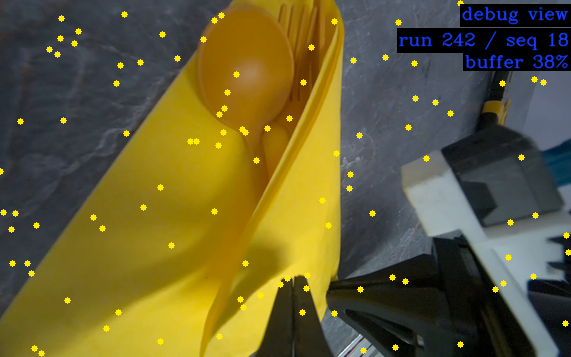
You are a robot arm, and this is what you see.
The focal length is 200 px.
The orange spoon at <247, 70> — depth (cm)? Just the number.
8.3
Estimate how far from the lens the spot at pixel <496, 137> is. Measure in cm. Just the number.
8.2
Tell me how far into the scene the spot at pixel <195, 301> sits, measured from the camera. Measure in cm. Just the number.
10.7
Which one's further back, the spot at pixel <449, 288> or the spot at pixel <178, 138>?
spot at pixel <449, 288>
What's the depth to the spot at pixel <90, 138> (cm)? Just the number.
7.3
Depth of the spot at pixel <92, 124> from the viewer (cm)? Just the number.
7.2
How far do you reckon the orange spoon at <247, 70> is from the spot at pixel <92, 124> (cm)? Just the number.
5.9
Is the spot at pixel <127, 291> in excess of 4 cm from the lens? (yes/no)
Yes.
